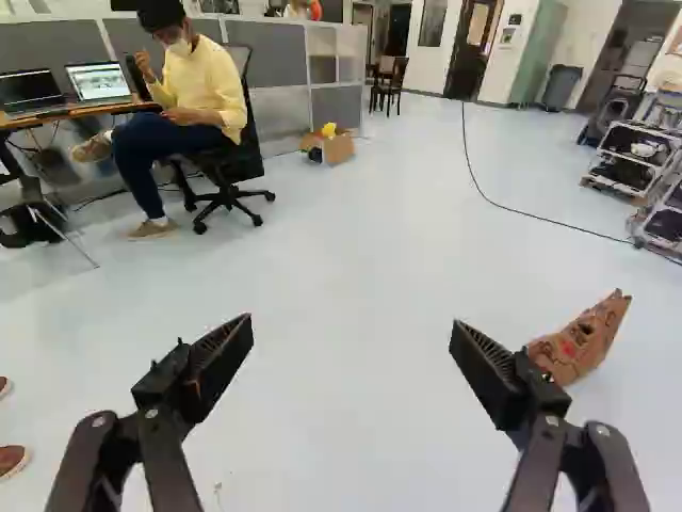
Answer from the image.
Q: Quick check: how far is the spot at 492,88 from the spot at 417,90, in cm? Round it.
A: About 197 centimetres
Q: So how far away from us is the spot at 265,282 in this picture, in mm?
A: About 1404 millimetres
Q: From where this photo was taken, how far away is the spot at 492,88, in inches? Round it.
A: About 221 inches
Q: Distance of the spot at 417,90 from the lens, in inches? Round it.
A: About 267 inches
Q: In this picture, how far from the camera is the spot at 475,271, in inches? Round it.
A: About 60 inches
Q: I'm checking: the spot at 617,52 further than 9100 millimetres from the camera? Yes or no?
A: No
